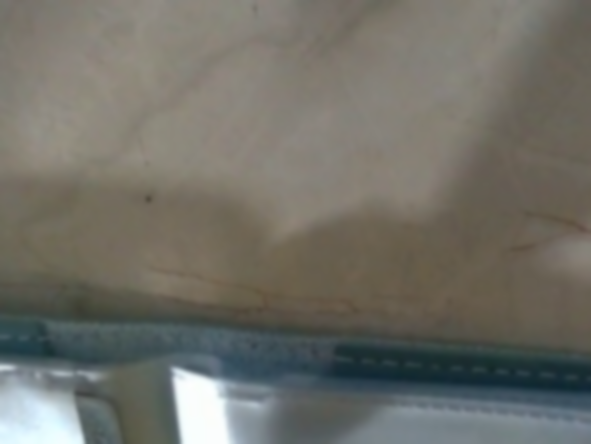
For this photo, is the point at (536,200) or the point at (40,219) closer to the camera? The point at (536,200)
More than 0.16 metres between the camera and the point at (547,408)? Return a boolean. False
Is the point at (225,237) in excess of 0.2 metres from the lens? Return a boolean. False
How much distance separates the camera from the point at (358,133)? 0.082 metres
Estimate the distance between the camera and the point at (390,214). 0.084 metres
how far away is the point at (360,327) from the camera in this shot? 0.091 metres
